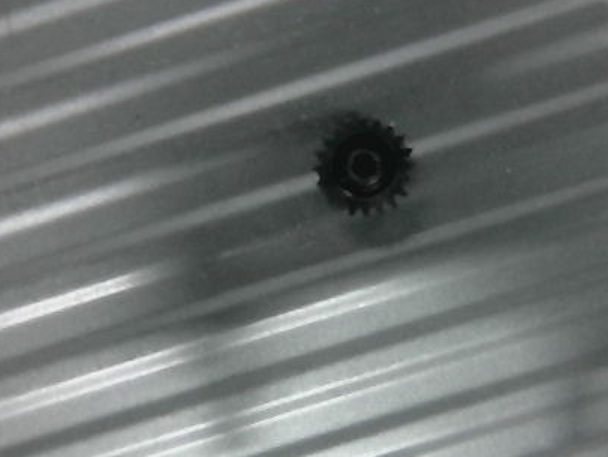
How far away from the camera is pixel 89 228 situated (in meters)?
0.159

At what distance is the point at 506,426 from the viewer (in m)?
0.161

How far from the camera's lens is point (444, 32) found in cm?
15.0

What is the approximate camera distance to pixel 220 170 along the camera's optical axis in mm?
156

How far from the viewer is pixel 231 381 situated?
16.2 centimetres

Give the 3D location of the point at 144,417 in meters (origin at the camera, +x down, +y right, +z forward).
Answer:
(0.044, -0.037, 0.164)

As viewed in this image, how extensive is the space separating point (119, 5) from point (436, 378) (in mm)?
108

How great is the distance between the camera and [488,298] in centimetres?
15.7

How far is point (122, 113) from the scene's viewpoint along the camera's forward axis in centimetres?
15.6

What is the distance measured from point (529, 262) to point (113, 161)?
0.096 metres

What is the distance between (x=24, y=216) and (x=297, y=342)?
6.7 cm

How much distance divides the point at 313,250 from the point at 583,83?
0.070 meters

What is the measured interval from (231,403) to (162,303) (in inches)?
1.12

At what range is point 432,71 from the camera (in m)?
0.151

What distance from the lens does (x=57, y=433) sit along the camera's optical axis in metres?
0.166

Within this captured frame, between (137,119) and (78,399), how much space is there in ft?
0.217

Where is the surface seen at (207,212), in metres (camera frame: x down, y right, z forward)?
(-0.004, -0.021, 0.157)

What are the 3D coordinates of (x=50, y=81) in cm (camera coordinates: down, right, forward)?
(-3.1, -5.4, 15.6)
